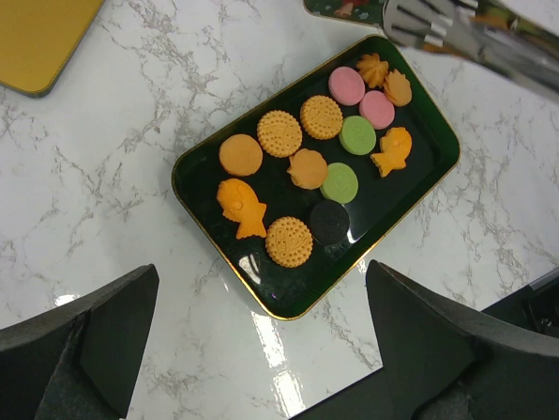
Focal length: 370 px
Does the orange fish cookie at [236, 197] appear on the right-hand side relative to the gripper? -> no
How far do the fingertips need to slide left or right to match up with the black round cookie at [328, 220]? Give it in centimetres. Spell it out. -> right seven centimetres
what is distance of the black round cookie at [328, 220] to the camera
Give it in centimetres. Spell it out. -> thirty-seven centimetres
With 23 centimetres more along my pointing direction, would I still be short of the orange fish cookie at [236, 197]? -> no
